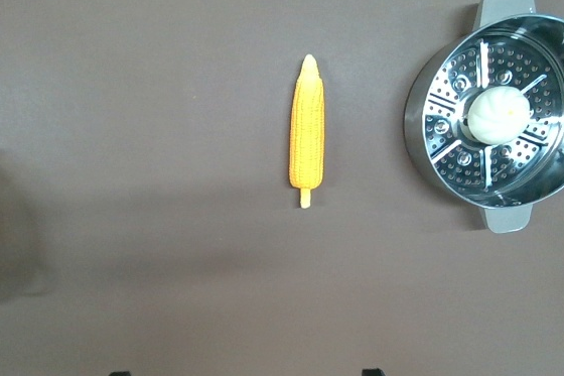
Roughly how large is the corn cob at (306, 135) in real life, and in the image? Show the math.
Real size ≈ 21.1 cm
Edge pixels: (305, 208), (309, 55)
Apparent size = √((309 − 305)² + (208 − 55)²) = 153 px
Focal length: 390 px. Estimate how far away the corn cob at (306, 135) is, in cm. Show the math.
Distance from the camera = focal length × real size / apparent size = 390 × 21.1 / 153 = 53.8 cm
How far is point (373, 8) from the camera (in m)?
0.524
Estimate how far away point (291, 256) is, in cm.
61.7
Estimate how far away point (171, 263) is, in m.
0.623
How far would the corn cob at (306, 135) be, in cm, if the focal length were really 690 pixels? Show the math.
Distance from the camera = focal length × real size / apparent size = 690 × 21.1 / 153 = 95.2 cm
